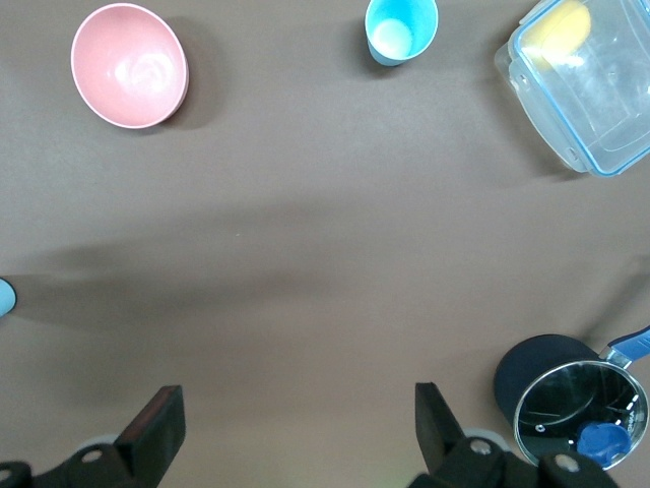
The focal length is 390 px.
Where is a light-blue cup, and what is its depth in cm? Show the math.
Pixel: (400, 25)
Endpoints: (367, 33), (435, 33)
Size in the image = 435 - 367 = 68 px
Physical size ~ 8.4 cm
Depth = focal length * physical size / size in the image = 390 * 8.4 / 68 = 48.2 cm
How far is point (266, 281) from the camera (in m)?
0.567
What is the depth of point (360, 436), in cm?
62.4
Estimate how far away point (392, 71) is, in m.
0.501
